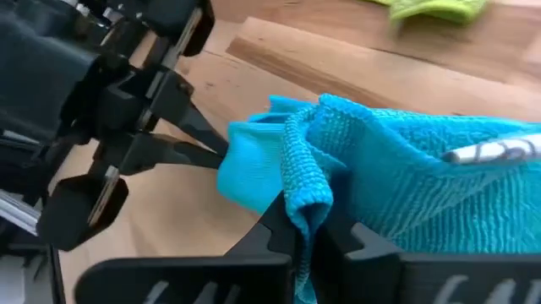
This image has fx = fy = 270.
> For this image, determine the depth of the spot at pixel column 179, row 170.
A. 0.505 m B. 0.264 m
B
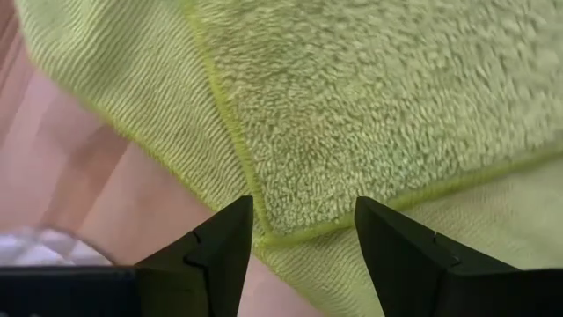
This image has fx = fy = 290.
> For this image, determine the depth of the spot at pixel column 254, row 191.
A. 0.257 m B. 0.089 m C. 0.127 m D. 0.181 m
C
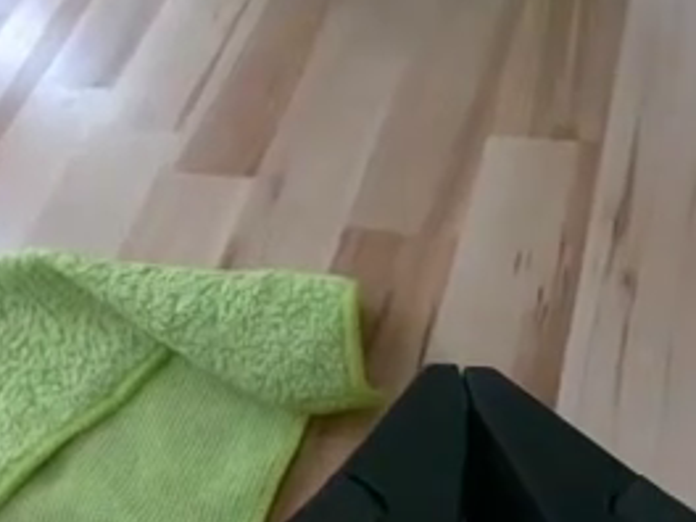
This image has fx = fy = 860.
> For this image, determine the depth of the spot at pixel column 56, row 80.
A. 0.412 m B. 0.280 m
A
